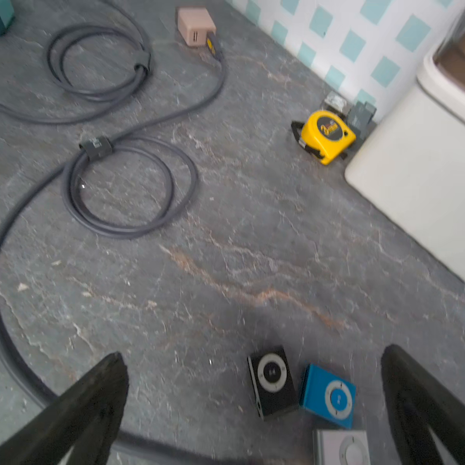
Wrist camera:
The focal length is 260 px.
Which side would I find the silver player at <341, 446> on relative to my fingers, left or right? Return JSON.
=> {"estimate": "right"}
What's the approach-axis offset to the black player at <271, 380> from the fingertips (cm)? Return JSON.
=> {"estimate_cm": 6.1}
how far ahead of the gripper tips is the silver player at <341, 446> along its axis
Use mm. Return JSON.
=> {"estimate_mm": 37}
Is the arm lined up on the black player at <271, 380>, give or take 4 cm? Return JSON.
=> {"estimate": false}
